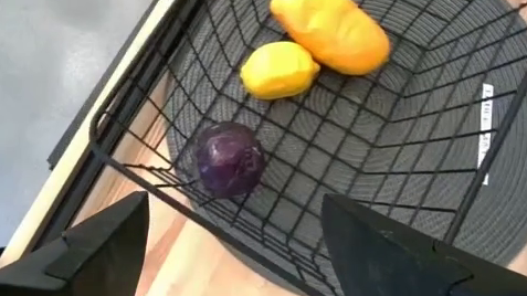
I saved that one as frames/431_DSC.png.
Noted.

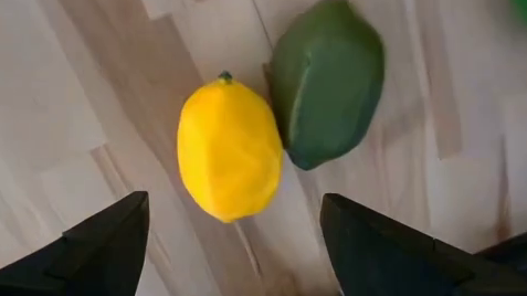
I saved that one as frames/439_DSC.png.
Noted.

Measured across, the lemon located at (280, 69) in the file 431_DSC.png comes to 49 millimeters.
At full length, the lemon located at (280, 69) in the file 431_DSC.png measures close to 69 millimeters.
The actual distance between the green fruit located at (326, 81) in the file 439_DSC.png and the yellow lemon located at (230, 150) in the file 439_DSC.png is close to 50 millimeters.
